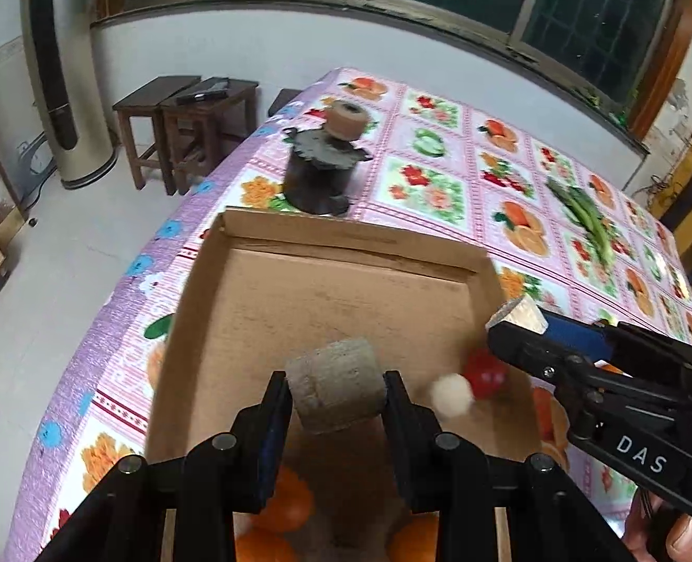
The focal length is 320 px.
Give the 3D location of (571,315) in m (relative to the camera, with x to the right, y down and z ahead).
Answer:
(0.229, 0.032, 0.268)

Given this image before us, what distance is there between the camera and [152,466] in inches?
2.55

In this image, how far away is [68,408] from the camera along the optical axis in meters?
0.133

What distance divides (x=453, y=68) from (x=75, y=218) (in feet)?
5.883

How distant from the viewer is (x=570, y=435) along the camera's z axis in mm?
80

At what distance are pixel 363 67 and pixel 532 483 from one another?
1.351 m

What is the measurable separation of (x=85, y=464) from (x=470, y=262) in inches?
11.85

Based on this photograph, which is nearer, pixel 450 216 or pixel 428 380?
pixel 428 380

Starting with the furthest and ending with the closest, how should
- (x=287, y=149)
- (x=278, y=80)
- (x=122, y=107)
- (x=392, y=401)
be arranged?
(x=278, y=80), (x=122, y=107), (x=287, y=149), (x=392, y=401)

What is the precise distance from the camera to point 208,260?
18.9 centimetres

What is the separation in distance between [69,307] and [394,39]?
1.588 meters

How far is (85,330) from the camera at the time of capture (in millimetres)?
861

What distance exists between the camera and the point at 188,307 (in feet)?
0.536

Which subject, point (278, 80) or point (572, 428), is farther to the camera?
point (278, 80)

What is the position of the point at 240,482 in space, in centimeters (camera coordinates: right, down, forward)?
(-2.5, 4.7, 6.2)

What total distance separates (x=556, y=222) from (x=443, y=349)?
0.299 metres

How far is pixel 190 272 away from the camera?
0.547 feet

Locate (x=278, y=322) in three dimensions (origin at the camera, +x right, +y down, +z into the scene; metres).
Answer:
(-0.043, 0.026, 0.200)

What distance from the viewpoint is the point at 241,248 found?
0.228m

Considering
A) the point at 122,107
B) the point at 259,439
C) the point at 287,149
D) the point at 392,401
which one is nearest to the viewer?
the point at 259,439

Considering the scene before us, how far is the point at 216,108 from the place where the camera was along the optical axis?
3.247 feet

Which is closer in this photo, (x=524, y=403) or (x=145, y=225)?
(x=524, y=403)

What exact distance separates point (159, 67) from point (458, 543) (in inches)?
71.92
